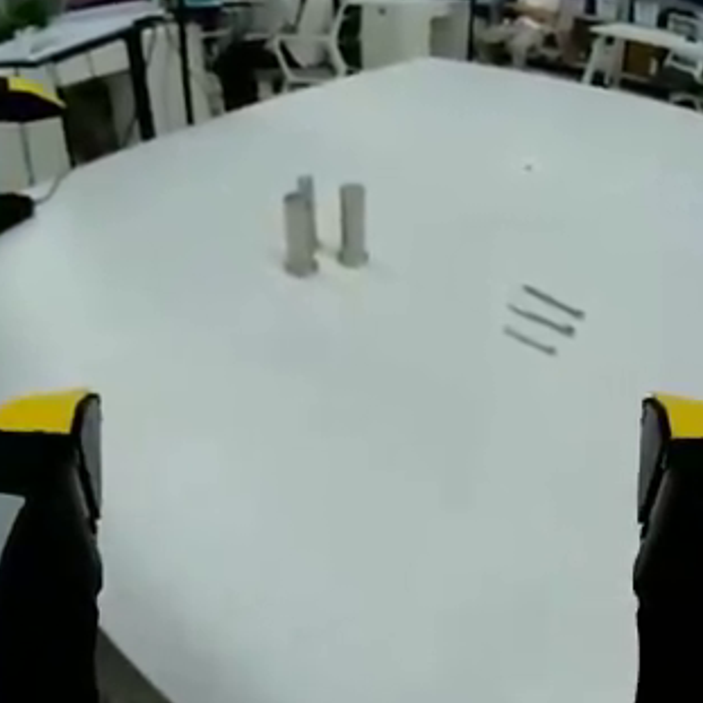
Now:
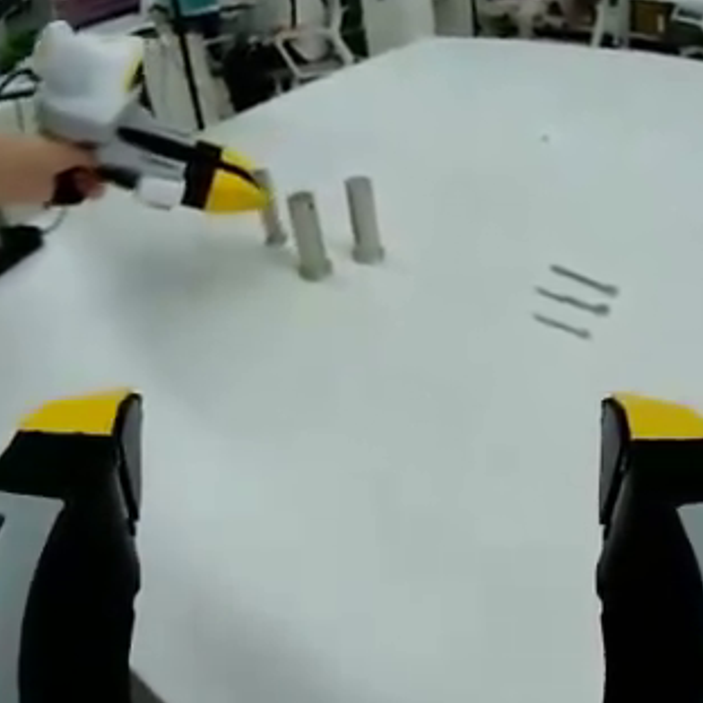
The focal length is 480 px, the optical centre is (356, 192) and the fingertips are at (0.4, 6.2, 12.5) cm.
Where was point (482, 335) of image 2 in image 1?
[455, 343]
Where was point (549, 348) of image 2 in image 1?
[517, 363]
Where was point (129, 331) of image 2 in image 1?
[115, 308]
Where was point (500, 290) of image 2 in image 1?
[474, 304]
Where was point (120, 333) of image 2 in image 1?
[106, 310]
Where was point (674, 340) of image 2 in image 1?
[635, 364]
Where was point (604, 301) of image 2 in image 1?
[570, 323]
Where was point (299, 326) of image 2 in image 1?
[278, 321]
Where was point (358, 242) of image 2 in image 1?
[344, 246]
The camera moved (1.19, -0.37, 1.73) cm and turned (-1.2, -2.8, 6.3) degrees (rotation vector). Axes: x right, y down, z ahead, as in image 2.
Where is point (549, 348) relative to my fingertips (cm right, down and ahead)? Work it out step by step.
Match in image 1: (517, 363)
Lens distortion: too large to triangulate
Depth ≈ 25.6 cm
Right of the camera ≈ 11.3 cm
Down from the camera ≈ 9.2 cm
Offset = (right, down, depth) - fingertips = (11.3, 9.2, 25.6) - (0.4, 6.2, 12.5) = (10.9, 3.0, 13.1) cm
If I closed now, would that point be between the fingertips? no
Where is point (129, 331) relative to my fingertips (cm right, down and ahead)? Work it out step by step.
Match in image 1: (115, 308)
Lens distortion: significant, but it mostly cancels in the depth
Without the rotation = (115, 308) rotated by (1.2, 2.8, -6.3) degrees = (158, 319)
Parallax in x = 158 - 129 = 29 px
Pixels from centre = 158 - 356 = -198 px
Depth = (focal length · move right - pixels from centre · move ahead) / parallax = (480 · 1.19 - (-198) · 1.73) / 29 = (571.2 - (-342.54)) / 29 = 913.74 / 29 = 31.5 cm
Right of the camera ≈ -16.7 cm
Down from the camera ≈ 10.2 cm
Offset = (right, down, depth) - fingertips = (-16.7, 10.2, 31.5) - (0.4, 6.2, 12.5) = (-17.1, 4.0, 19.0) cm
If I closed now, would that point be between the fingertips? no
